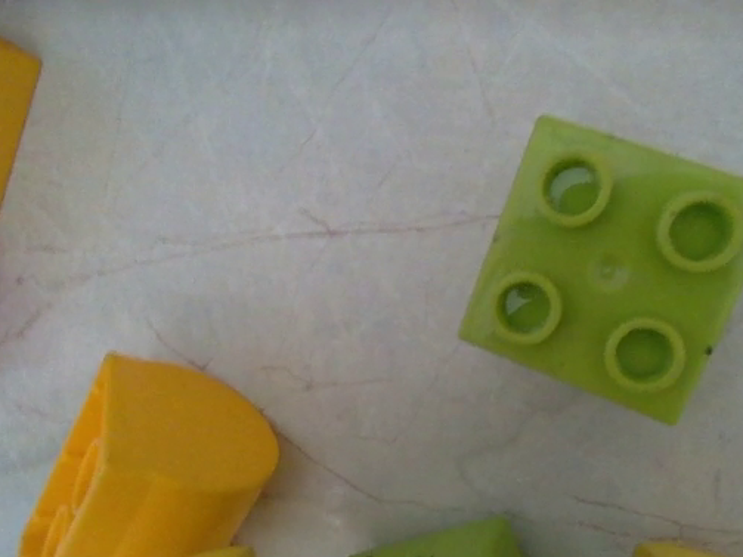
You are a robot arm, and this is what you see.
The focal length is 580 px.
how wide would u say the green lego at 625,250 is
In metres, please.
About 0.031 m across.
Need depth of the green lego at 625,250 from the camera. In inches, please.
Maybe 2.9 in.
